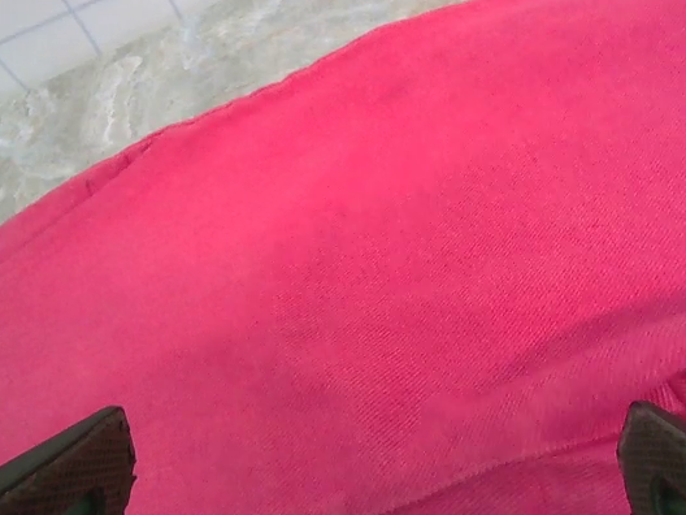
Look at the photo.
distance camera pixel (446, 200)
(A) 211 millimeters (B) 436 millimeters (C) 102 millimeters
A
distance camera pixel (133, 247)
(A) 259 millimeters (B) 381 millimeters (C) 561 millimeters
A
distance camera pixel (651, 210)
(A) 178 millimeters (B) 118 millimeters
A
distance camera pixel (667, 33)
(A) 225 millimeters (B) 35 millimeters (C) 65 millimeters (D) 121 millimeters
A
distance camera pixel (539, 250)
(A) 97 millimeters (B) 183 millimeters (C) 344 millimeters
B
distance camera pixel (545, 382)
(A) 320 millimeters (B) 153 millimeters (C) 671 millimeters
B
